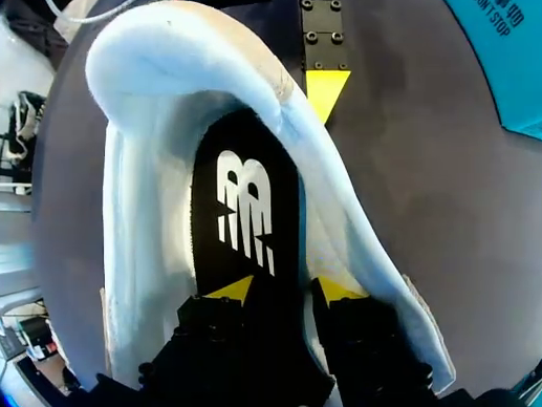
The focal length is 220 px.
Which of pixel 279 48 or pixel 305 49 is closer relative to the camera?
pixel 305 49

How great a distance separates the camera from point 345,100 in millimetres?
134

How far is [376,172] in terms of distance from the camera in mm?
130

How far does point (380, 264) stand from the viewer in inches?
3.03

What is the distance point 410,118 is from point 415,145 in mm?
21

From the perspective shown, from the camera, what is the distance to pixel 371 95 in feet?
0.431

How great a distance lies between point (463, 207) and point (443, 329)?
103mm

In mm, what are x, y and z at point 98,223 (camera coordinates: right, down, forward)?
(-167, 21, 163)

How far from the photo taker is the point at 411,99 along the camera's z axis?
12.7cm

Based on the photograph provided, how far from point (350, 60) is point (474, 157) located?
127 millimetres

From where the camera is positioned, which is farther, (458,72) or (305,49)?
(458,72)

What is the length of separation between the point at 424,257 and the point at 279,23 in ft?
0.717

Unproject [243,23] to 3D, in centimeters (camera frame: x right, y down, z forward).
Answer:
(-2.8, -15.9, 14.8)

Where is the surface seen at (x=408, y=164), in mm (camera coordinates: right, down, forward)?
(93, -26, 127)

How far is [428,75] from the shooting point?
12.4 cm

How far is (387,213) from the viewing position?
0.129 m

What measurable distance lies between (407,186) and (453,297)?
101 millimetres

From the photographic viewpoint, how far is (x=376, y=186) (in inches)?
5.13

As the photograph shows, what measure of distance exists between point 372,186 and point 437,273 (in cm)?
8.4

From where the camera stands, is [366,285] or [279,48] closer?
[366,285]

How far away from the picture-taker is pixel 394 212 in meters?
0.128
